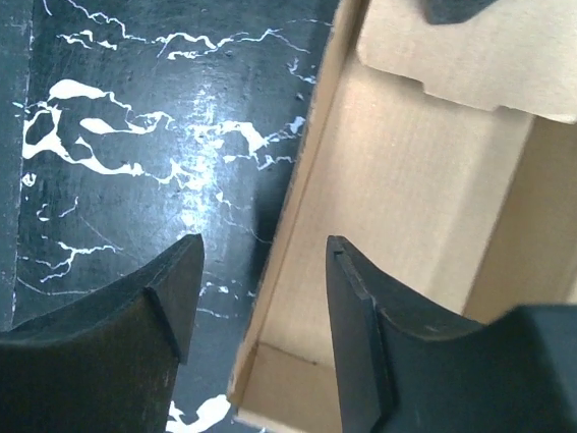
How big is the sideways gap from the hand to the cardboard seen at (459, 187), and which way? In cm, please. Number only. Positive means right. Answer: 8.7
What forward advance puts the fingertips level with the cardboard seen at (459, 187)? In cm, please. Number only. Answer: 4.5
